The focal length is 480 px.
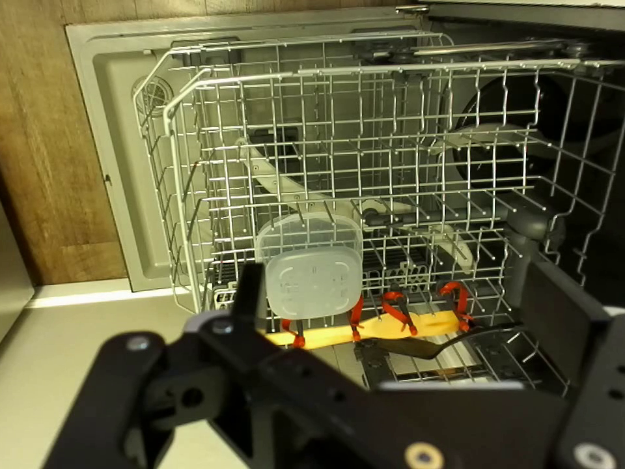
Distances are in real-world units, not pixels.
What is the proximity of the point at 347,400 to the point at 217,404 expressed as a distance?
0.044 metres

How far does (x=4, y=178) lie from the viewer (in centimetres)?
120.5

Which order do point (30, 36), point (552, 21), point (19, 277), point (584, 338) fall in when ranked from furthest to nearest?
point (19, 277) → point (30, 36) → point (552, 21) → point (584, 338)

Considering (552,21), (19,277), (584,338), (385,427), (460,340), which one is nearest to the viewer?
(385,427)

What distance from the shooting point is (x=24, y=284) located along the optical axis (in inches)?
50.00

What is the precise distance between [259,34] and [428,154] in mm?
458

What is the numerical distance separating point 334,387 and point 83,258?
1405 mm

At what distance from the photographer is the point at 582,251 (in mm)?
637

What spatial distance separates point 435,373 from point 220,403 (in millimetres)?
746

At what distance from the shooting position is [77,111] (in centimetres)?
114.9

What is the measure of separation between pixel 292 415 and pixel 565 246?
0.717 m

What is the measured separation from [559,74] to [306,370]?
669 millimetres

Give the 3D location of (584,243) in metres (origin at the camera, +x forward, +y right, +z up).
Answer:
(0.630, 0.357, -0.012)

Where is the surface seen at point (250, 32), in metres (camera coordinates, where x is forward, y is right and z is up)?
(0.967, -0.125, 0.410)

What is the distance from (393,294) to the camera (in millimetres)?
791

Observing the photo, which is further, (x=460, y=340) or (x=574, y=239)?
(x=460, y=340)

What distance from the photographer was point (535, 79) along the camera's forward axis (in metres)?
0.680

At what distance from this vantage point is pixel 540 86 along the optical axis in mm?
686

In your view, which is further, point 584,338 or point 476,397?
point 584,338

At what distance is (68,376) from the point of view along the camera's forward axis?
1.039 m

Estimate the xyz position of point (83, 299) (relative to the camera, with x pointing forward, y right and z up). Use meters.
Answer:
(1.310, -0.633, -0.181)

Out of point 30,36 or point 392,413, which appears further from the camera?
point 30,36

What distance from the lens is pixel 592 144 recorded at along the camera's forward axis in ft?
1.994
